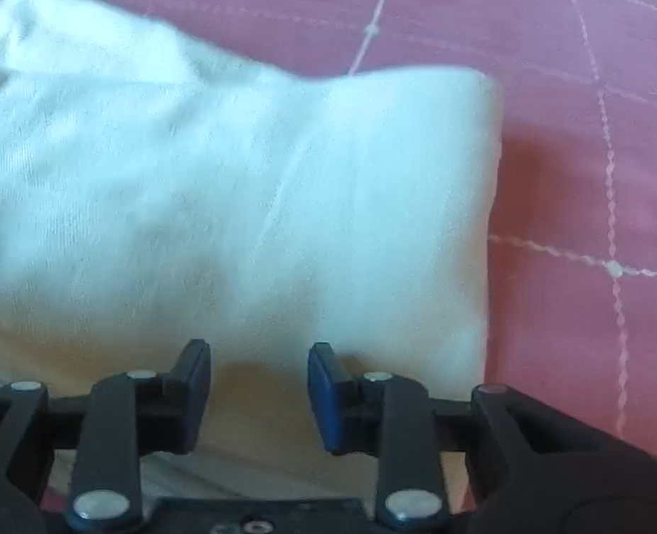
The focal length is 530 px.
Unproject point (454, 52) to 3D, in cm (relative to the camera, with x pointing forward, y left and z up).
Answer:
(30.2, -8.1, 13.0)

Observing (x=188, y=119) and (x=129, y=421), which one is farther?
(x=188, y=119)

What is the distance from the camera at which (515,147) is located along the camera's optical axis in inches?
10.06

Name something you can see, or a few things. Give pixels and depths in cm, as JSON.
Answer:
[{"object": "pants", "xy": [166, 186], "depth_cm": 21.2}, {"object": "pink checked bedspread", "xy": [591, 28], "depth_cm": 33.5}]

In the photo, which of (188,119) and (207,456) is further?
(188,119)

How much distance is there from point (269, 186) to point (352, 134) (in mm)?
42

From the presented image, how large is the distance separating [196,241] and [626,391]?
0.588 ft

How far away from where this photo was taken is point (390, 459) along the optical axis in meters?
0.072

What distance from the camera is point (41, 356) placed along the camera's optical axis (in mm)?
167

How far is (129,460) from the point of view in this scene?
0.066 m

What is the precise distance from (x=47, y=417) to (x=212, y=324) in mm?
100

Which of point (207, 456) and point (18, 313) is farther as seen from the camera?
point (18, 313)

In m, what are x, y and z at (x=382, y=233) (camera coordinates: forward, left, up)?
(0.197, -0.020, 0.012)

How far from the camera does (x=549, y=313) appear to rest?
199mm

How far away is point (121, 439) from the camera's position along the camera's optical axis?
0.235ft

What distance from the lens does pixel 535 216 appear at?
229mm

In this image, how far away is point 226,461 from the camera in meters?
0.149

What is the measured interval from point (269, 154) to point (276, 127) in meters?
0.014
